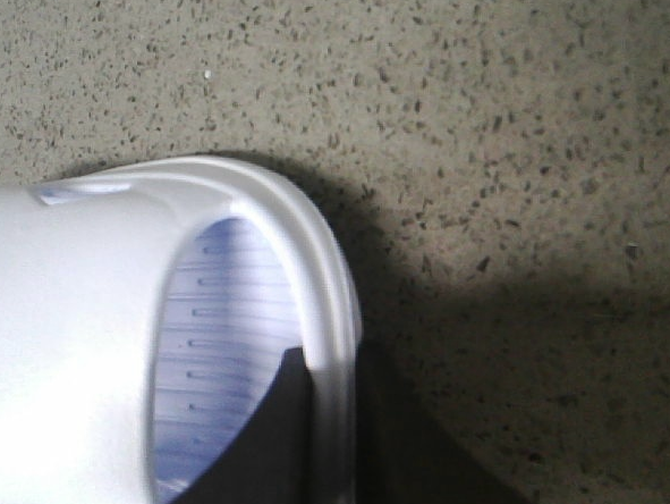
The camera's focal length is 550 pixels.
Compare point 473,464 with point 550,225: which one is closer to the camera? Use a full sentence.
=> In the comparison between point 473,464 and point 550,225, the closer to the camera is point 473,464.
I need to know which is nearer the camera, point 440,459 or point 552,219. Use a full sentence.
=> Depth-wise, of point 440,459 and point 552,219, the nearer is point 440,459.
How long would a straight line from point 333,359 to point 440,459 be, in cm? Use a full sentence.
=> The Euclidean distance from point 333,359 to point 440,459 measures 3.4 centimetres.
